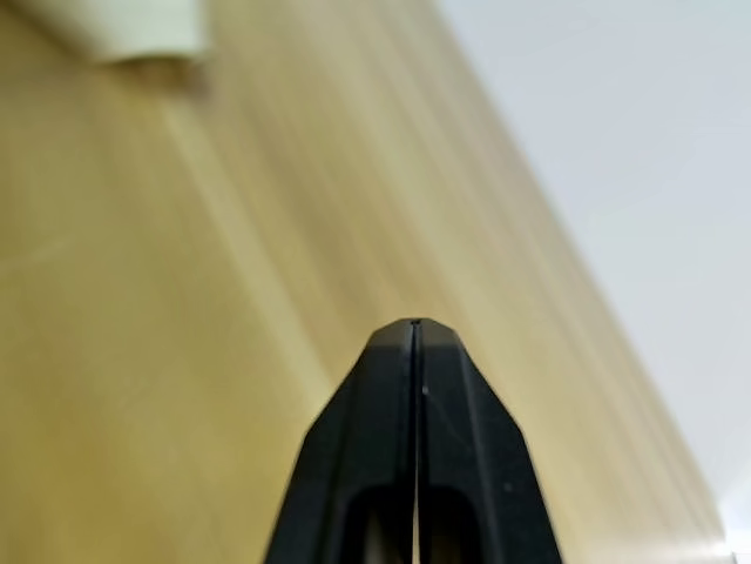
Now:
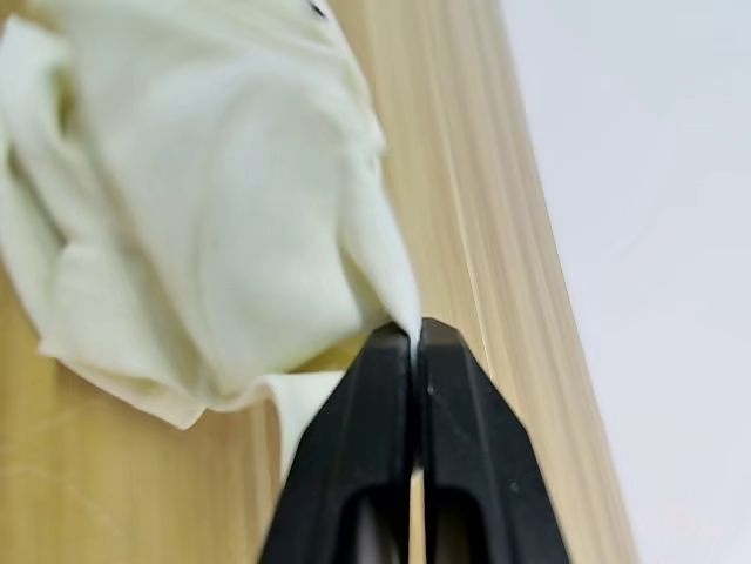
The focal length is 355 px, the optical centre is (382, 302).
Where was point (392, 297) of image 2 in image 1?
moved
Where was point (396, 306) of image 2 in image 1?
moved
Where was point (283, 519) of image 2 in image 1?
on the gripper
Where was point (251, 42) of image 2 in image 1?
out of view
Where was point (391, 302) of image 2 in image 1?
moved
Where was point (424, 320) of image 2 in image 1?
on the gripper
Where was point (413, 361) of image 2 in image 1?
on the gripper
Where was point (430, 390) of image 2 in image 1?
on the gripper
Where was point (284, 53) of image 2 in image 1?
out of view
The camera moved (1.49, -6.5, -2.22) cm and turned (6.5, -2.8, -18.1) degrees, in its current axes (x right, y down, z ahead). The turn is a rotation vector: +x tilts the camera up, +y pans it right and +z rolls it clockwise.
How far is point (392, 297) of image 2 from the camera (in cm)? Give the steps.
Same point in image 1: it moved, so can't triangulate
Depth by eye: about 8.5 cm
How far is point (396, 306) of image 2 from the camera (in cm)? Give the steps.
Same point in image 1: it moved, so can't triangulate
Depth by eye: about 8.4 cm
